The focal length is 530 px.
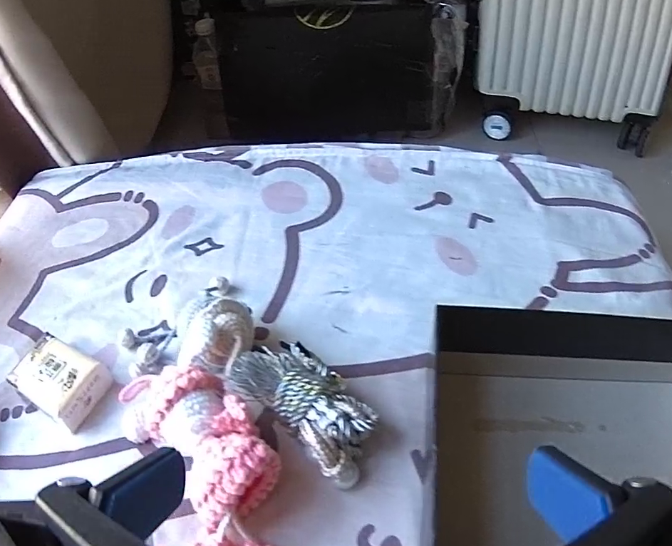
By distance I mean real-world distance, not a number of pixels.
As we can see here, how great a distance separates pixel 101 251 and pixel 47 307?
7.9cm

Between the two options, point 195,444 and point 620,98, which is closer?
point 195,444

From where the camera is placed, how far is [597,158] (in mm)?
846

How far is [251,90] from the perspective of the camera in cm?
81.8

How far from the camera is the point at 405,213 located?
0.48m

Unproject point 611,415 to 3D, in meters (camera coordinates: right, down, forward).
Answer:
(0.188, 0.095, 0.317)

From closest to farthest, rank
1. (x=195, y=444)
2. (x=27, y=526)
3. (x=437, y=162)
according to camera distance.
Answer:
1. (x=27, y=526)
2. (x=195, y=444)
3. (x=437, y=162)

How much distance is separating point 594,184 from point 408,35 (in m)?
0.40

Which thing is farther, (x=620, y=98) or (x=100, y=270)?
(x=620, y=98)

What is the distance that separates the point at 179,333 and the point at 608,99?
818 millimetres

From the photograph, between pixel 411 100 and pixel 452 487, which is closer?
pixel 452 487

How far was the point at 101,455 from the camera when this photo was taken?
0.33m

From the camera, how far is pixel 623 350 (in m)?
0.32

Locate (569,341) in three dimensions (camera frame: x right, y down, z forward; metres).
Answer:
(0.151, 0.043, 0.317)

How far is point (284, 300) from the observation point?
0.41 metres

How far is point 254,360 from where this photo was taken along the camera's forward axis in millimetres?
324

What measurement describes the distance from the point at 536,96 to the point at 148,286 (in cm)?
71.8

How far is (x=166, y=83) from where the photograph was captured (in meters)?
0.89

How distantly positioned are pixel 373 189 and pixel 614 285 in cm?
23.9

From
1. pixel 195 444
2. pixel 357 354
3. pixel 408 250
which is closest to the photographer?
pixel 195 444

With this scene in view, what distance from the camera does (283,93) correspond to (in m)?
0.81

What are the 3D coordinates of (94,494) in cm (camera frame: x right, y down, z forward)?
(-4.5, 3.9, 8.4)

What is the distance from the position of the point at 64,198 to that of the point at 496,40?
0.68 m
